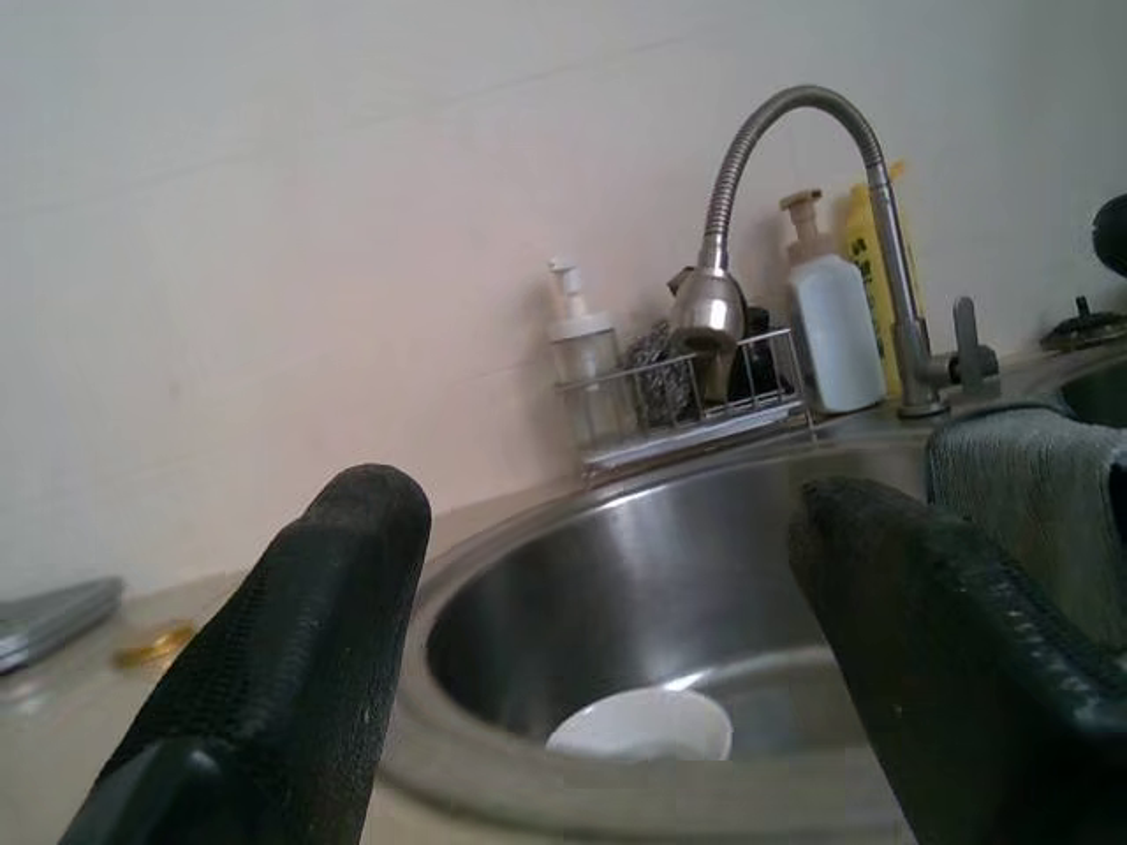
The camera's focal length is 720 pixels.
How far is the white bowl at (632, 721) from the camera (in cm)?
50.1
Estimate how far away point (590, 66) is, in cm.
63.4
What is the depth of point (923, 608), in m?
0.072
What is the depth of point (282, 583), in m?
0.068
